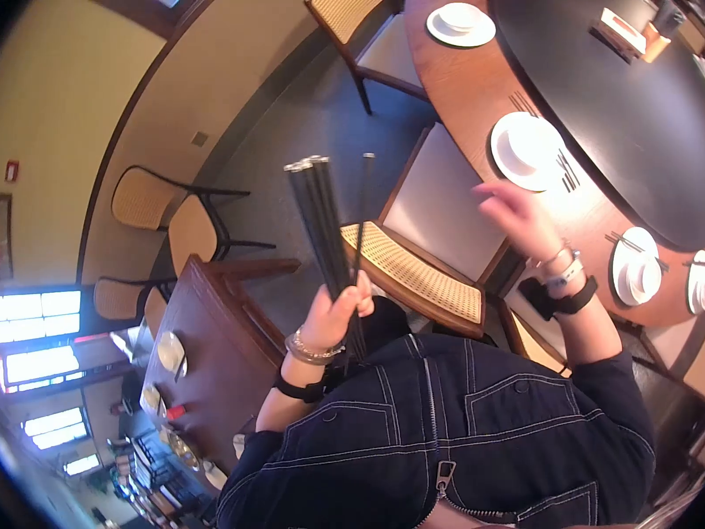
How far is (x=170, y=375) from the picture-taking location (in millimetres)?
895

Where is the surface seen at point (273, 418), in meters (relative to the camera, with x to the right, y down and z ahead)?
(-0.111, 0.215, 0.322)

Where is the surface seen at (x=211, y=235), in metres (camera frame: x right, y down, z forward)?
(-0.673, -0.126, 1.161)

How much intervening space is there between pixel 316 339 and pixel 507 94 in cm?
65.8

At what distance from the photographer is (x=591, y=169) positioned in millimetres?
416

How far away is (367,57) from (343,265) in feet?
3.35

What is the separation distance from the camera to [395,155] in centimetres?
135.9

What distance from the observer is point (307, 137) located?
1.64 metres

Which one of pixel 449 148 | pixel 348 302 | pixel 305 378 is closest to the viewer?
pixel 348 302

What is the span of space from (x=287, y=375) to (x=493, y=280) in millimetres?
849

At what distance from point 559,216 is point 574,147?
0.17 m

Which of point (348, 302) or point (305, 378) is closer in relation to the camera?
point (348, 302)

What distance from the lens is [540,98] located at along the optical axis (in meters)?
0.43

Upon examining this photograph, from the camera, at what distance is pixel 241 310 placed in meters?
0.86

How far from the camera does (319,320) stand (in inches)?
11.69

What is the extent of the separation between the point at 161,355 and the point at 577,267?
1.32 m

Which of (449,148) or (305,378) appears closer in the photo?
(305,378)

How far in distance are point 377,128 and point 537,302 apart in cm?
138.9

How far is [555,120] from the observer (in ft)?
1.39

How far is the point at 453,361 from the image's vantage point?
0.28 m

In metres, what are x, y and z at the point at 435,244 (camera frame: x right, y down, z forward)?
(0.284, -0.067, 0.896)

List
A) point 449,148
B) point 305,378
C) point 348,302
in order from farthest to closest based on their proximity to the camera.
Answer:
1. point 449,148
2. point 305,378
3. point 348,302
